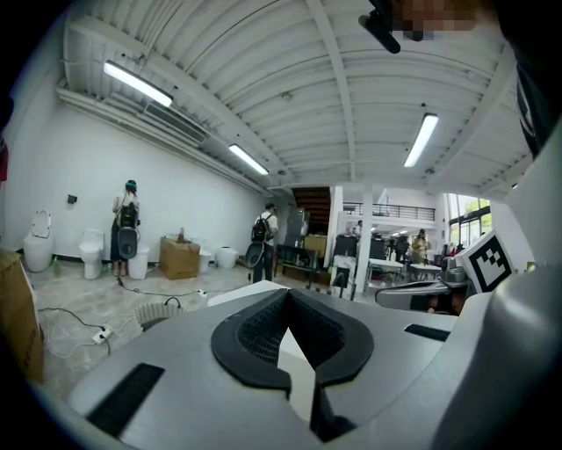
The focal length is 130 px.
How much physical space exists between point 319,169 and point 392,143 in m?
1.786

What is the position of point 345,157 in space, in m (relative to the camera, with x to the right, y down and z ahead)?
(1.287, -1.432, 2.532)

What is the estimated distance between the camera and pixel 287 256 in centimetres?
359.1

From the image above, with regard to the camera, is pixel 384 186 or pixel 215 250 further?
pixel 215 250

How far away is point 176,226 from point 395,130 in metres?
4.505

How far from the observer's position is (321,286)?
2922 mm

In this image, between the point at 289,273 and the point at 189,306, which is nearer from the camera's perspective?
the point at 189,306

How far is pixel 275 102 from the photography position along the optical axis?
4.885ft

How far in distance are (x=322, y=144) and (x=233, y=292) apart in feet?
8.882

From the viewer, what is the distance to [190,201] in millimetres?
2700

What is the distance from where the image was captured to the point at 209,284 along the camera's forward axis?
6.827ft

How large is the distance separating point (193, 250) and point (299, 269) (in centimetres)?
235.9

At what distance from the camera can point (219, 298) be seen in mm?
824

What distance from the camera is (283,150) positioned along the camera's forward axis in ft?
8.779

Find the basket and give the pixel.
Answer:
(158, 313)

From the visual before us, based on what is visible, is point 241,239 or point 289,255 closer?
point 289,255

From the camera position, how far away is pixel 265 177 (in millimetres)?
4033

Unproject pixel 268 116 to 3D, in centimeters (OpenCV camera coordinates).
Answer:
(-27.0, -172.3, 176.7)
